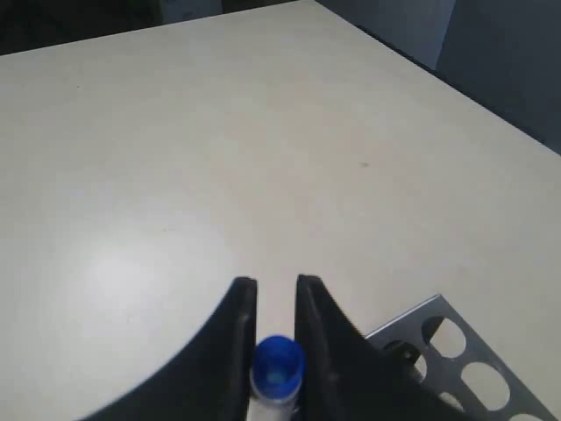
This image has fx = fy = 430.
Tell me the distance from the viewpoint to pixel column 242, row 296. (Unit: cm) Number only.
10.1
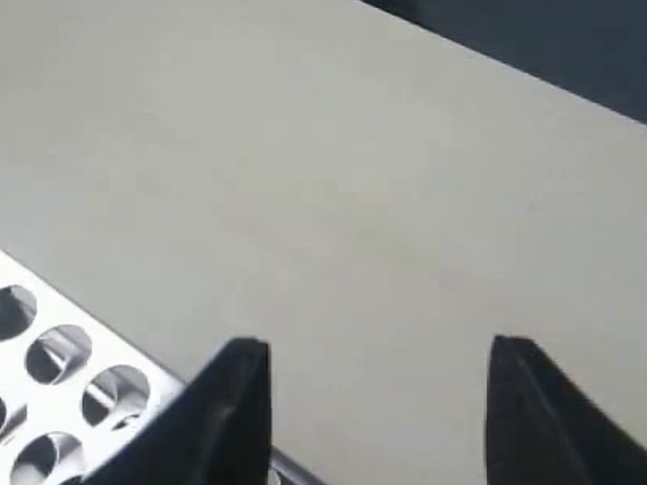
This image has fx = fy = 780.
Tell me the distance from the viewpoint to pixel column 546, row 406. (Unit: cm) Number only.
9.3
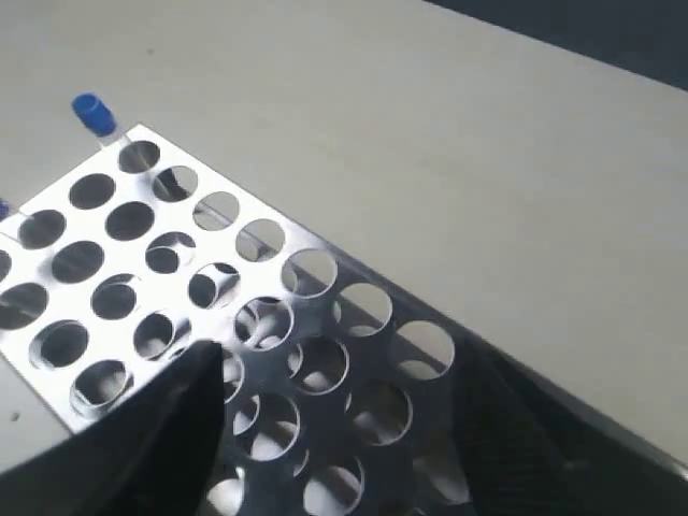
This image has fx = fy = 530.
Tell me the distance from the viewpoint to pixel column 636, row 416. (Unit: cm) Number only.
25.3
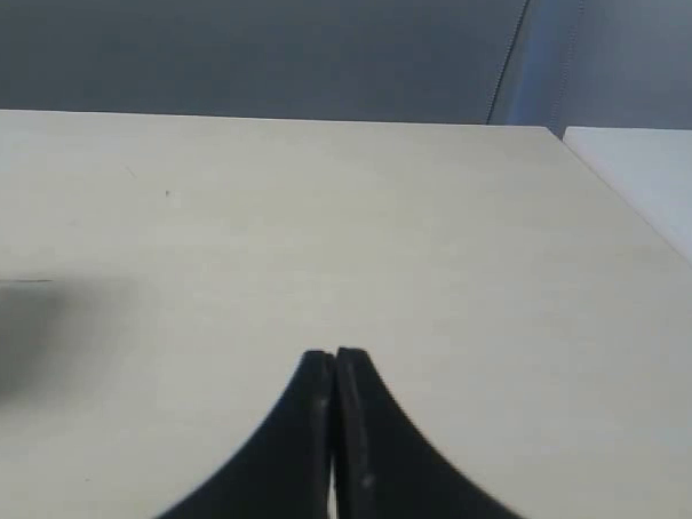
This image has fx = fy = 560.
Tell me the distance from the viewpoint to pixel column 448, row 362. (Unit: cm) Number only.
36.9
